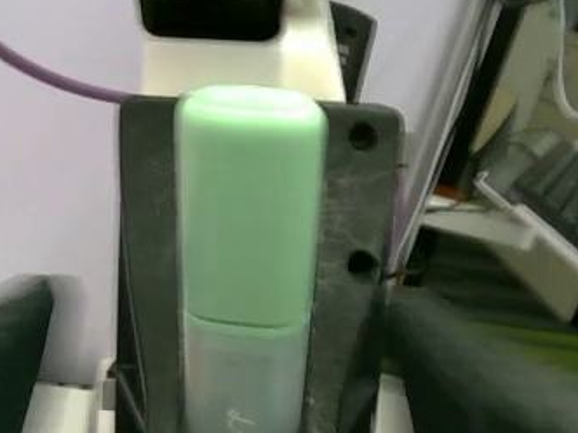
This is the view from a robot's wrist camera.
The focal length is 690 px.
Is point [220, 230] at less than 6 centimetres from the camera?
Answer:
no
Give the depth of point [484, 47] relative to the camera. Round it. Spell it out.
Answer:
seventy centimetres
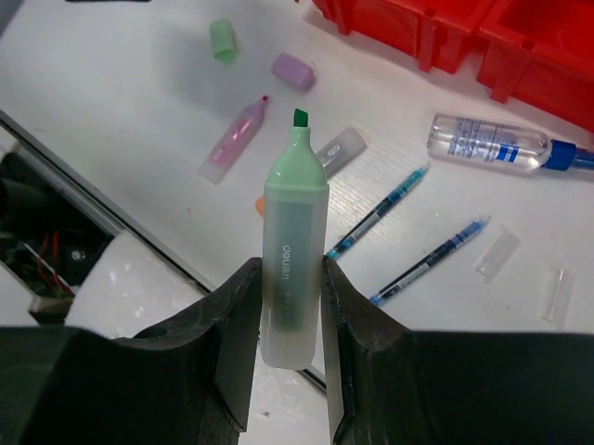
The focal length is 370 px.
Is point [395, 133] at less than 20 centimetres from the camera?
Answer:
no
Give the depth of point [6, 148] relative to the camera. Round it. Spell it out.
Answer:
forty-five centimetres
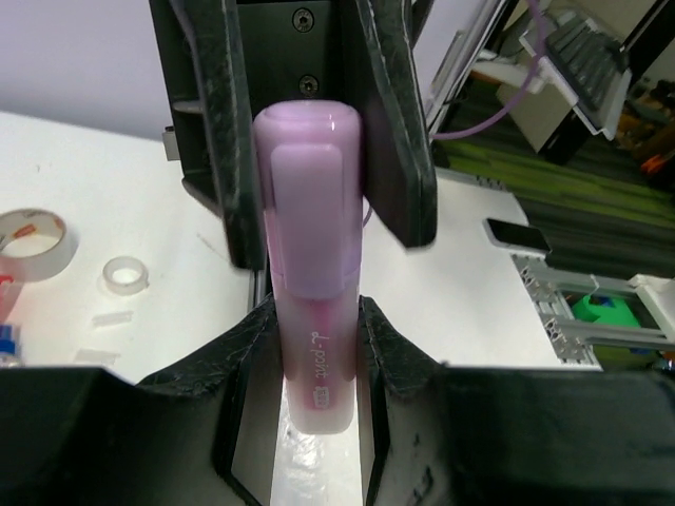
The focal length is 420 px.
Is point [350, 306] at less than 20 centimetres from the camera?
Answer:
yes
Give the depth of point [562, 192] relative to the camera. Round it. Spell it out.
Answer:
three hundred four centimetres
